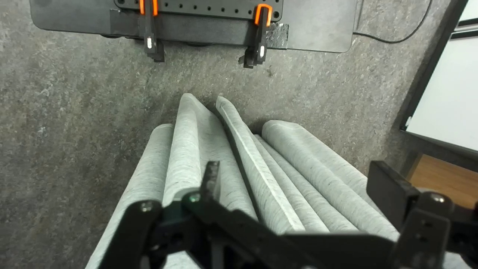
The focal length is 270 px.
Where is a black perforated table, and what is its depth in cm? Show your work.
Pixel: (205, 27)
Edge pixels: (89, 33), (353, 33)
Size in the image = 353 − 89 = 264 px
True size ≈ 50.2 cm
Depth = focal length × true size ÷ size in the image = 270 × 50.2 ÷ 264 = 51.3 cm
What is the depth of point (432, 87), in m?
1.368
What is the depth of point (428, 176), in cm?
140.5
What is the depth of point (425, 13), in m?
1.373
